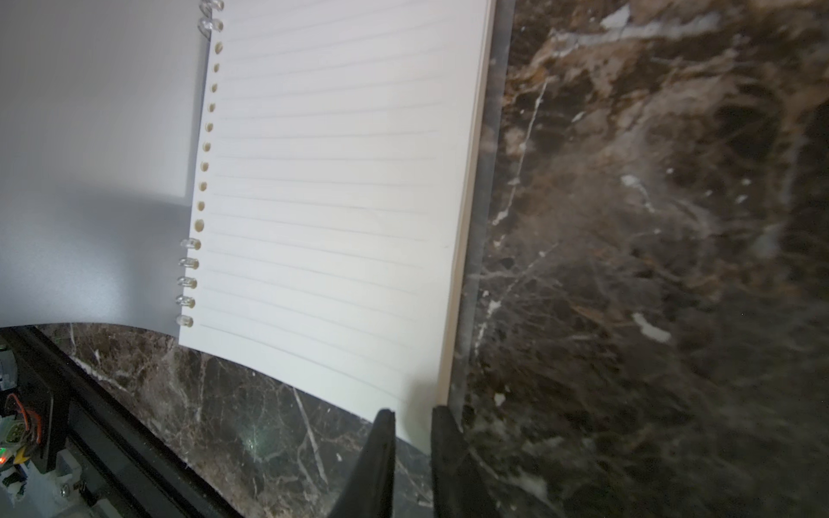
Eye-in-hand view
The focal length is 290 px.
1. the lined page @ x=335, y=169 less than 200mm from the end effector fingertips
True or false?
True
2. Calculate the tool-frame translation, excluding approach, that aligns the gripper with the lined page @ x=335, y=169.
Left by 34mm, up by 64mm
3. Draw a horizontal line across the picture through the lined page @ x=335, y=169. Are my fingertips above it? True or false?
False
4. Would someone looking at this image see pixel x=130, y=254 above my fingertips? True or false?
True
